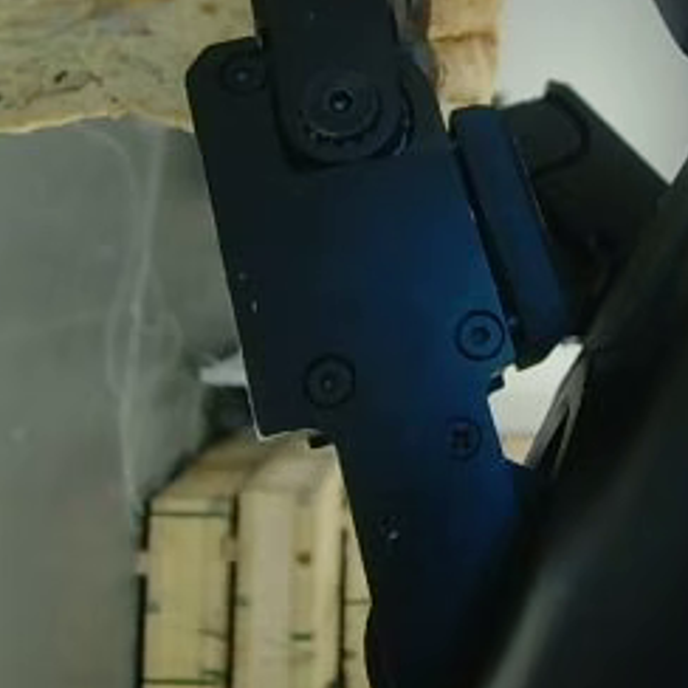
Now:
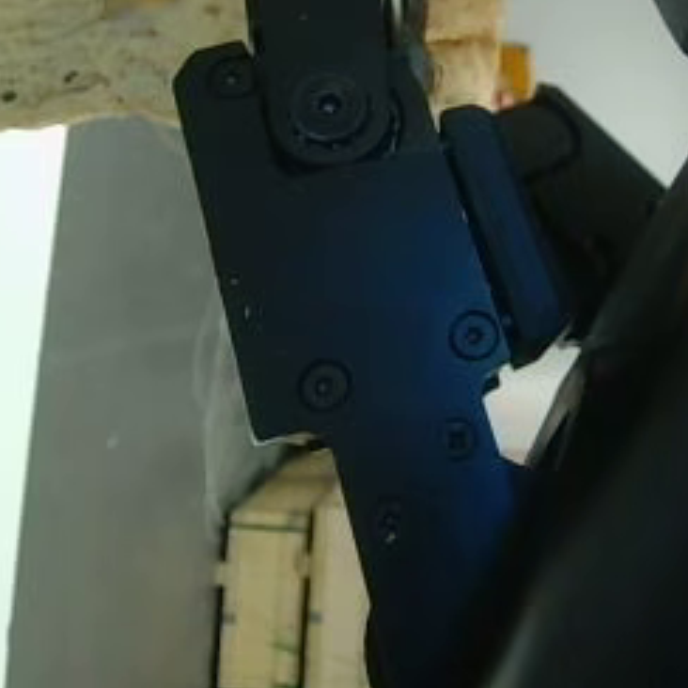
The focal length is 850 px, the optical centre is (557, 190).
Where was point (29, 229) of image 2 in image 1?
out of view
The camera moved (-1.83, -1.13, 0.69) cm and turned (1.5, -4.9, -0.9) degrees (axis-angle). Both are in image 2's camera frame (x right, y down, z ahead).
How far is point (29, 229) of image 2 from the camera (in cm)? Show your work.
Match in image 1: out of view, so can't triangulate
Depth: about 53.7 cm
